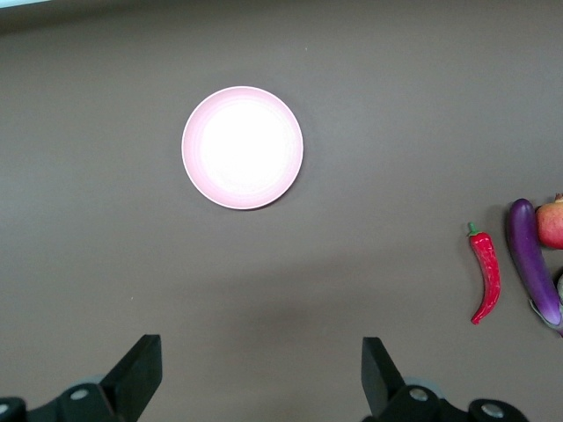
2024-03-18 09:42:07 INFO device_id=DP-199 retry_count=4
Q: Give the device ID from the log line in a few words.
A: The device ID is DP-199.
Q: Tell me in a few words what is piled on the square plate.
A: The plate is round and empty.
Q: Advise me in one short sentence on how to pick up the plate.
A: Grip it gently by the rim and keep it level as you lift.
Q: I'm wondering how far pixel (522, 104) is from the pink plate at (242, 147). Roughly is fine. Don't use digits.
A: forty-seven centimetres
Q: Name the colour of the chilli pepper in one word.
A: Red
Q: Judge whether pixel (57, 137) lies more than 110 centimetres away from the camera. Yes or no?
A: no
